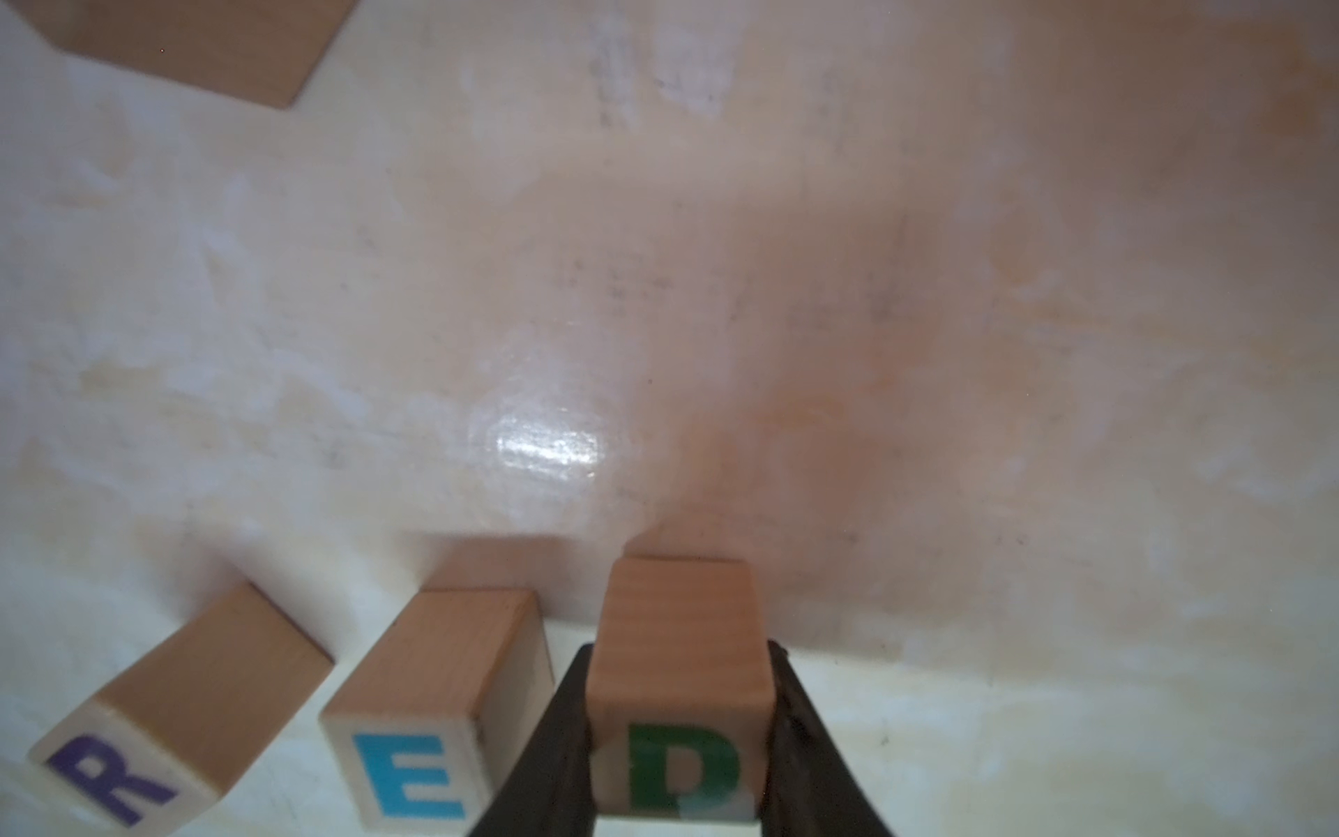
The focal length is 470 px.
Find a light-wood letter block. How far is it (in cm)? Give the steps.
Location: (681, 692)
Edge pixels: (587, 686), (775, 692)
Size in pixels = √((775 - 587)² + (692 - 686)²) = 188 px
Real size ≈ 2.9 cm
Distance = focal length × real size / size in pixels = 470 × 2.9 / 188 = 7.2 cm
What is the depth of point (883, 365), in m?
0.085
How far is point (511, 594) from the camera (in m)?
0.104
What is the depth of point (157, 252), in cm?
8.8
